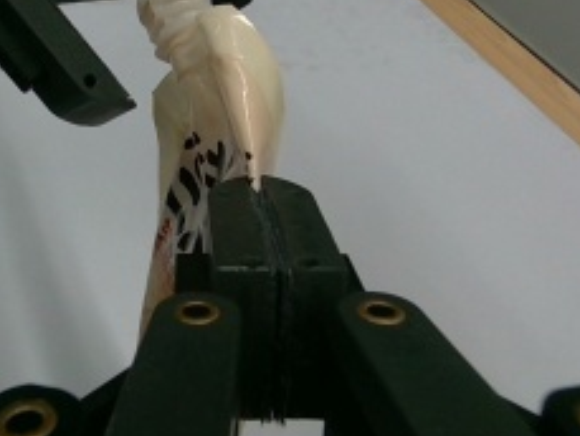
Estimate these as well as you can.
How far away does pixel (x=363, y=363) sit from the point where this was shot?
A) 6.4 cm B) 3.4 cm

A

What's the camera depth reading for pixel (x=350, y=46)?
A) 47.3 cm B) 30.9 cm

A

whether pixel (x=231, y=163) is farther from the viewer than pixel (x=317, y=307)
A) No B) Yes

B

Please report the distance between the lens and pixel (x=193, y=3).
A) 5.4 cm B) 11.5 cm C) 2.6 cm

B

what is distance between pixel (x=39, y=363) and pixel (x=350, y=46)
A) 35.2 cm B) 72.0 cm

A

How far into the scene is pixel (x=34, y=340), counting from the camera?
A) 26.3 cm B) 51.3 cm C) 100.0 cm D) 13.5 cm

A

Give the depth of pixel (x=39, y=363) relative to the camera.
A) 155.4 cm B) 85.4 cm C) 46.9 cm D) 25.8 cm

D

